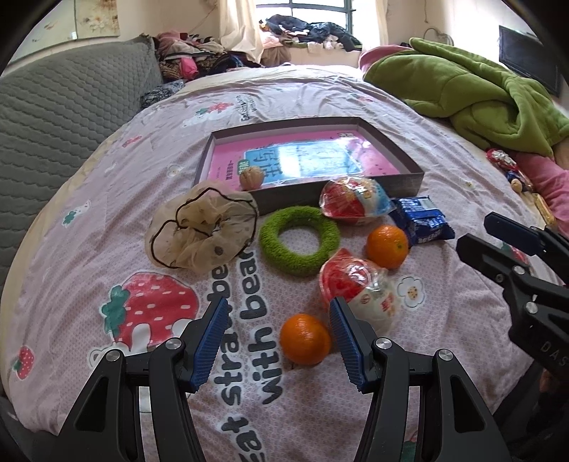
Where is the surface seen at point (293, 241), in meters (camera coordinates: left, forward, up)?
(-0.012, 0.215, 0.002)

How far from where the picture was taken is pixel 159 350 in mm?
67

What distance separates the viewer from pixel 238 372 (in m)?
0.146

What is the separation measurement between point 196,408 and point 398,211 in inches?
10.63

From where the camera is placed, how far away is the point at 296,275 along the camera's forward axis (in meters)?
0.187

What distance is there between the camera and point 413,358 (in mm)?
68

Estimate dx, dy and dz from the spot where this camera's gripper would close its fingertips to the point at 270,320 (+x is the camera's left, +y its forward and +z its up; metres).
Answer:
(0.009, 0.040, -0.027)

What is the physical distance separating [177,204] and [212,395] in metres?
0.169

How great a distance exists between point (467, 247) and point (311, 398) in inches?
5.65

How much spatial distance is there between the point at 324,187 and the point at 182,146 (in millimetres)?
343

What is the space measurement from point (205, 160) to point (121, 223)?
16.4 centimetres

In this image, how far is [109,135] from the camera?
26.21 inches

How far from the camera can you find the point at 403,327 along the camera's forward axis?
15.5 centimetres

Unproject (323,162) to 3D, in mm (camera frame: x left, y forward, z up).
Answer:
(-64, 311, 123)

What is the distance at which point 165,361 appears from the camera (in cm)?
6.2

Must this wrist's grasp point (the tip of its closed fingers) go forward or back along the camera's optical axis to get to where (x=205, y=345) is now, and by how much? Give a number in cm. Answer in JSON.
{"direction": "back", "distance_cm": 5.3}

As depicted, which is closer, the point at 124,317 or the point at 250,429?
the point at 250,429

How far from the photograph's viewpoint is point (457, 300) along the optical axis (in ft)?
0.524

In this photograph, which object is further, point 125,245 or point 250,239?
point 125,245

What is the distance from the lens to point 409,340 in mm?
146

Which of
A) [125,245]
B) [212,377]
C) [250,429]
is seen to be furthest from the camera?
[125,245]

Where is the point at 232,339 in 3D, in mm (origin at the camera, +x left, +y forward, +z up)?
(39, 163, -78)

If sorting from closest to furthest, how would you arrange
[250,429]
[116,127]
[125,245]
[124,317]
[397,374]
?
[397,374]
[250,429]
[124,317]
[125,245]
[116,127]

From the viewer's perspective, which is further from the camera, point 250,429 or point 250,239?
point 250,239

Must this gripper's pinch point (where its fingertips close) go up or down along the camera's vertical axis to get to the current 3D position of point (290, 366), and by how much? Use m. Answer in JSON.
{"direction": "down", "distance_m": 0.058}

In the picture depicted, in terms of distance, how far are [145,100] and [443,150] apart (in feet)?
4.664

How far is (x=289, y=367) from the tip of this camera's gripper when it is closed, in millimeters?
61
